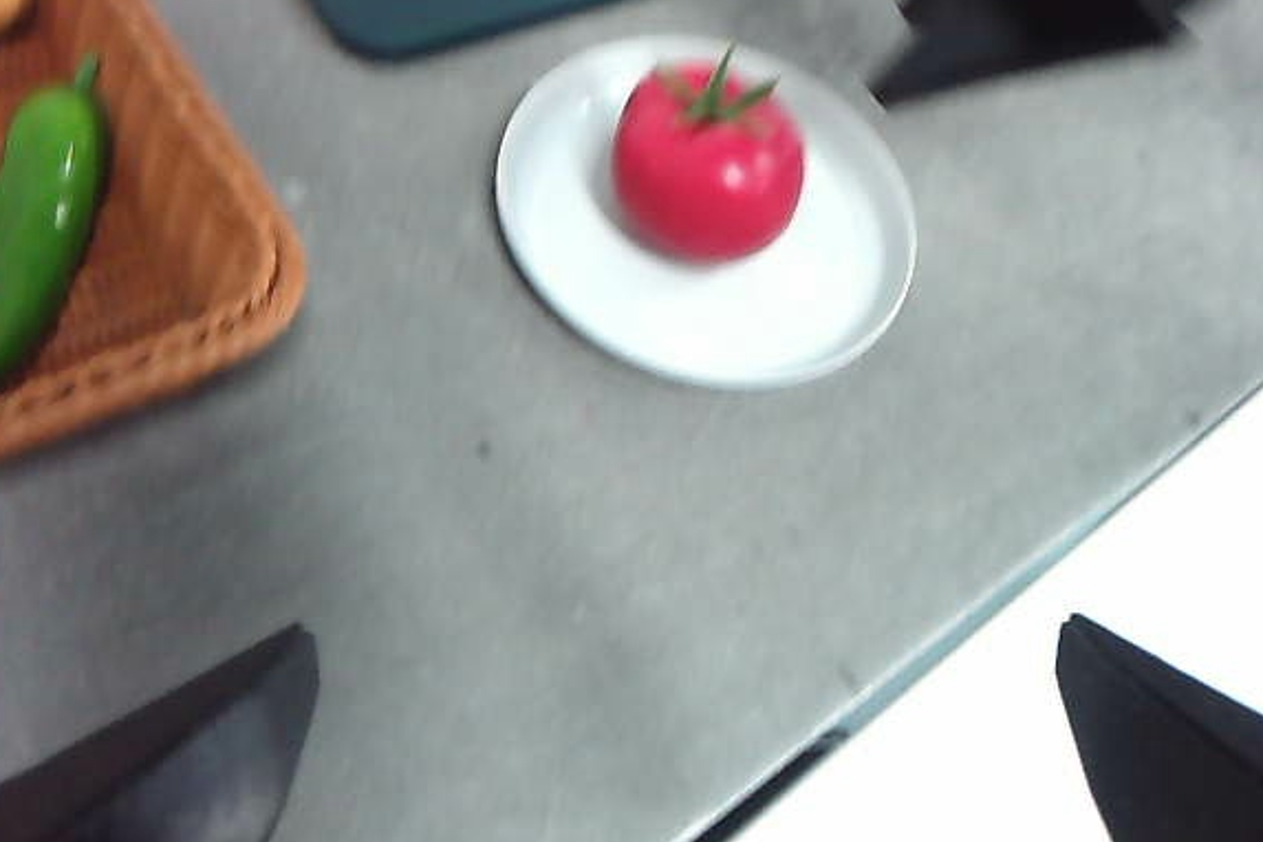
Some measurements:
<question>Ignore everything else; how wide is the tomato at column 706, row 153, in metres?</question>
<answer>0.077 metres</answer>
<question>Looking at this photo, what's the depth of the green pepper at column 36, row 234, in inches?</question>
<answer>13.1 inches</answer>
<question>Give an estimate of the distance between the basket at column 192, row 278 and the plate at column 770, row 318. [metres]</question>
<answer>0.222 metres</answer>
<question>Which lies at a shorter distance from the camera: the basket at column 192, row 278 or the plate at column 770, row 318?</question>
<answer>The basket</answer>
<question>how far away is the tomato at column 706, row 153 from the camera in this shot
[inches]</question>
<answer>15.2 inches</answer>
